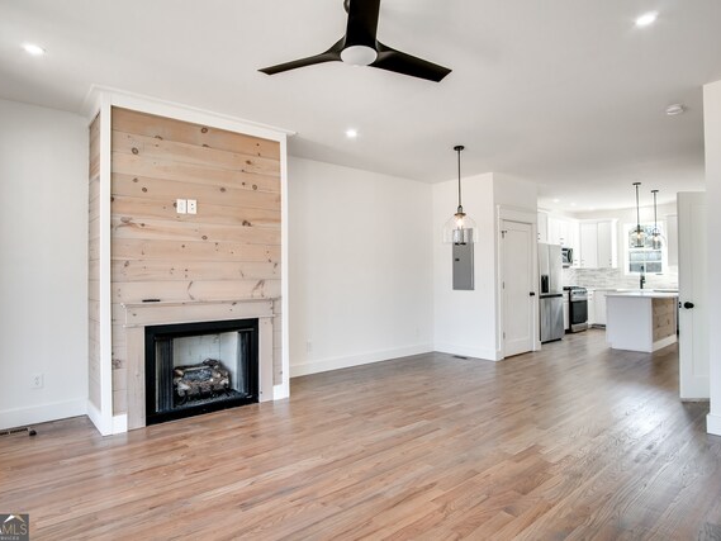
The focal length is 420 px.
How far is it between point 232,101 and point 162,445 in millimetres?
2765

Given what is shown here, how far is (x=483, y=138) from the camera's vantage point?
14.6 ft

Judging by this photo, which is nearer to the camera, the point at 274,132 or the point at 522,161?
the point at 274,132

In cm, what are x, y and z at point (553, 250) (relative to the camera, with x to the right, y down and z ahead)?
(358, -38, 783)

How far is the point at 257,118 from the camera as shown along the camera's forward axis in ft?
12.7

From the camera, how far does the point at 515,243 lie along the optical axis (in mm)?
6307

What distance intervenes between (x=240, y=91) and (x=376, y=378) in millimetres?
3382

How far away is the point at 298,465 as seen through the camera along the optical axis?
8.88 feet

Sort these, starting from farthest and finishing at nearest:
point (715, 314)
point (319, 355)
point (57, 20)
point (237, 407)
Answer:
point (319, 355), point (237, 407), point (715, 314), point (57, 20)

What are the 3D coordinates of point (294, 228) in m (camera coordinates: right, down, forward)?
(-0.81, -0.51, 5.10)

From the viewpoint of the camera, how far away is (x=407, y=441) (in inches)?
122

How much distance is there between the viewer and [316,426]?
11.2 feet

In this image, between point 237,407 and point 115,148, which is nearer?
point 115,148

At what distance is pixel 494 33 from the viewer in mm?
2517

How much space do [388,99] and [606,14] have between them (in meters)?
1.60

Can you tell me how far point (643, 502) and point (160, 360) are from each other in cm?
354

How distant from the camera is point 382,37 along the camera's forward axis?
255 cm

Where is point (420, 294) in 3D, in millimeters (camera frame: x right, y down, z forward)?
(928, 378, 6540)

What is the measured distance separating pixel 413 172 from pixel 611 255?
20.0 feet

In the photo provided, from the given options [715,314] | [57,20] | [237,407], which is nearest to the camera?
[57,20]

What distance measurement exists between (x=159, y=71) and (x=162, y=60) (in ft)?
0.63

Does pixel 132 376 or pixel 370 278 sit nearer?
pixel 132 376

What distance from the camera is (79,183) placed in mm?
3661
